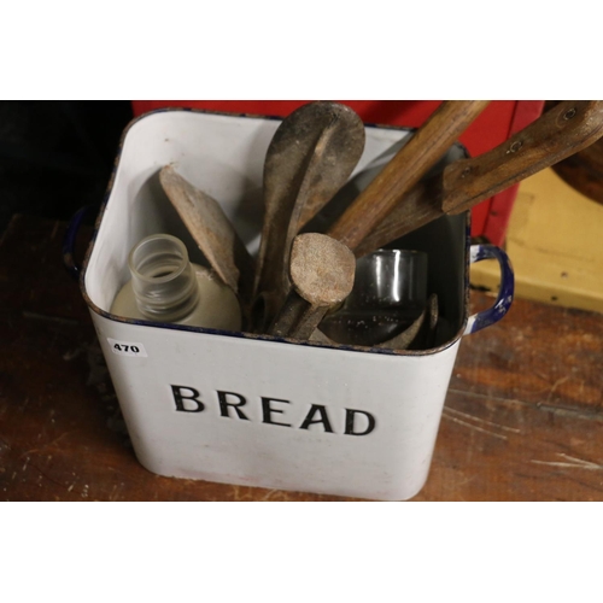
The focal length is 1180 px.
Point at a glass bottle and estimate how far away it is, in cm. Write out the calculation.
Location: (175, 288)
Edges: (128, 265), (240, 317)
Span in pixels = sqrt((240 - 128)**2 + (317 - 265)**2) = 123 px
True span ~ 10.8 cm
Depth = focal length * true span / span in pixels = 1180 * 10.8 / 123 = 103.6 cm
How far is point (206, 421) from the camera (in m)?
1.023
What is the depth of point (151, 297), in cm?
99.5
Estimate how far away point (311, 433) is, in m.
1.010
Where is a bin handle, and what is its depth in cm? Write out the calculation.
Location: (502, 293)
Edges: (487, 326), (497, 247)
Span in pixels = sqrt((497 - 487)**2 + (326 - 247)**2) = 80 px
True span ~ 6.6 cm
Depth = focal length * true span / span in pixels = 1180 * 6.6 / 80 = 97.3 cm
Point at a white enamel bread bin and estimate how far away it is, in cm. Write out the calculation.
Location: (265, 374)
Edges: (113, 175), (417, 490)
Span in pixels = sqrt((417 - 113)**2 + (490 - 175)**2) = 438 px
True span ~ 37.6 cm
Depth = focal length * true span / span in pixels = 1180 * 37.6 / 438 = 101.3 cm
